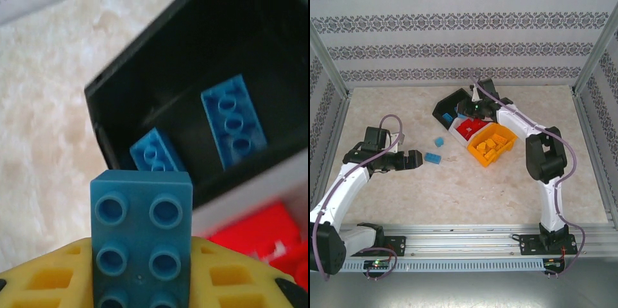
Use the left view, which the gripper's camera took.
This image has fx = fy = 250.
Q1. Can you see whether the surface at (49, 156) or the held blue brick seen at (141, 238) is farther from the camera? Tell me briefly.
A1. Looks like the surface at (49, 156).

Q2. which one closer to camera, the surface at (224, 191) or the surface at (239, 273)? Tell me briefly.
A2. That would be the surface at (239, 273).

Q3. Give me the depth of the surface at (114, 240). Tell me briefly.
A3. Looks like 7.4 centimetres.

